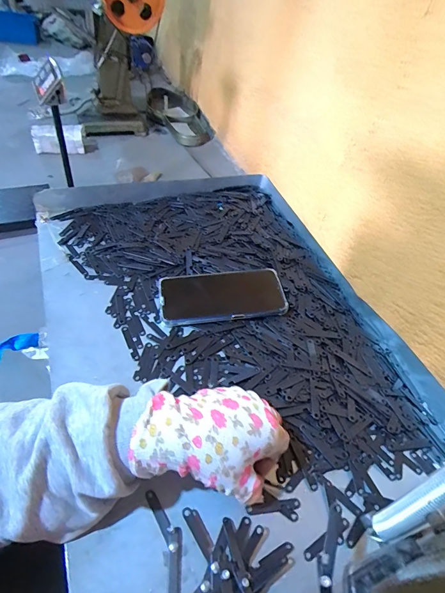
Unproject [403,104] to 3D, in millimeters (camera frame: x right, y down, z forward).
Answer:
(604, -640, 1190)

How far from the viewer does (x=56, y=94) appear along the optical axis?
1.314m

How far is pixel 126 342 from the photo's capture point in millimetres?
429

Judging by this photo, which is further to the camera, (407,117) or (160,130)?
(160,130)

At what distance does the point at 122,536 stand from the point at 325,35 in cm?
171.1

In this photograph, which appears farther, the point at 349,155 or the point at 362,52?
the point at 349,155

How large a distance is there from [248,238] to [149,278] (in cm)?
17.2

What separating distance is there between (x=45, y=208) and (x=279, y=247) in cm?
37.4

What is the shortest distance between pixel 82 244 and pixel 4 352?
21.9cm

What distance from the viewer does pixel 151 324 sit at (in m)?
0.450

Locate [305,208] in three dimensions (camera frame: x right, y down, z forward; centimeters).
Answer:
(41.4, -43.6, 177.3)

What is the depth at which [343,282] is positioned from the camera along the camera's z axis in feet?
1.720

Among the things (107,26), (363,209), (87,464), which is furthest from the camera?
(107,26)

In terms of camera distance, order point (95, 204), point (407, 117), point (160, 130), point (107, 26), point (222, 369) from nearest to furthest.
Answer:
1. point (222, 369)
2. point (95, 204)
3. point (407, 117)
4. point (107, 26)
5. point (160, 130)

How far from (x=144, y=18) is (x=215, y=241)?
2096mm

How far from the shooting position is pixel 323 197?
1.641m

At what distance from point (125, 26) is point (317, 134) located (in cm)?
122.0

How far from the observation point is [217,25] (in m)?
2.101

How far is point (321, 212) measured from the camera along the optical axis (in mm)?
1664

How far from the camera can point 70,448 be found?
0.262 m

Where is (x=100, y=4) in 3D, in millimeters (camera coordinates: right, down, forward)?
(-575, -1378, 1688)

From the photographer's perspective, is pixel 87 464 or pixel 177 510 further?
pixel 177 510

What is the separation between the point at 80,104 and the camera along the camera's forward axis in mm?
2374
